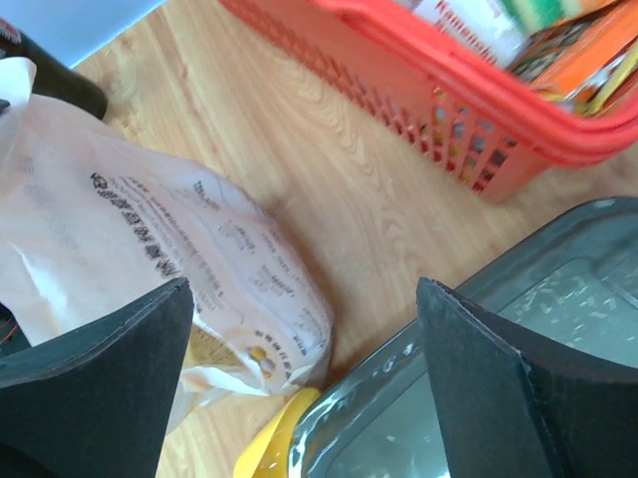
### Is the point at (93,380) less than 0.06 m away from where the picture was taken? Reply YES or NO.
NO

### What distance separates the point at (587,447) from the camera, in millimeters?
Its depth is about 62 mm.

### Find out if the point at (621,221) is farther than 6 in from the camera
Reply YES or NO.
YES

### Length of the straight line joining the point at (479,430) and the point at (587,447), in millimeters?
Straight line: 37 mm.

